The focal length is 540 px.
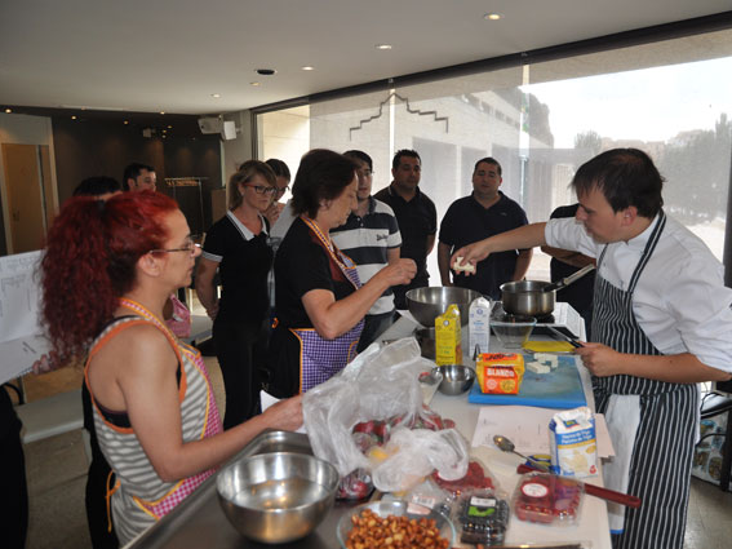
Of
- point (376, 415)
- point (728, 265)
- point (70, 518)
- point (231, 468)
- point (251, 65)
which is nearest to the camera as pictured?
point (231, 468)

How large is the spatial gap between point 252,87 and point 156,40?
1906mm

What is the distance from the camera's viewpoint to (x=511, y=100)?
14.5 feet

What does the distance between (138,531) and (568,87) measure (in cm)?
399

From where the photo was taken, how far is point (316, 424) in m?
1.18

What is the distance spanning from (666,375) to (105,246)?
145 cm

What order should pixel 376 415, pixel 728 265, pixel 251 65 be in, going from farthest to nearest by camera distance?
pixel 251 65 → pixel 728 265 → pixel 376 415

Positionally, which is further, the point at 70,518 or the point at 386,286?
the point at 70,518

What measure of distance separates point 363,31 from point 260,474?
3.38 meters

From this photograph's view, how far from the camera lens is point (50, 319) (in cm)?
118

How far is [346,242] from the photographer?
9.29 ft

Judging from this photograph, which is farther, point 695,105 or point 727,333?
point 695,105

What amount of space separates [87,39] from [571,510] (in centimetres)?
444

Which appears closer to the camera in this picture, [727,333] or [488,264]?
[727,333]

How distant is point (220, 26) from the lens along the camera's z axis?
12.0 feet

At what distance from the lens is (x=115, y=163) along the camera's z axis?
35.0ft

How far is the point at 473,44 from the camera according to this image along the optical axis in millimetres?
4069

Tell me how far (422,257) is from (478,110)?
5.50ft

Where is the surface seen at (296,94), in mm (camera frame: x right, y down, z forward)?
(-820, -2119, 6396)

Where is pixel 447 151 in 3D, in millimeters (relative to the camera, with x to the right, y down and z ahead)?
(756, -1137, 4985)

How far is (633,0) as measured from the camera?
3.02 metres

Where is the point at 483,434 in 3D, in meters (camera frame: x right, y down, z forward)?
(0.29, 0.40, 1.35)

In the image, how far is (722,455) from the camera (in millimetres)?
2798
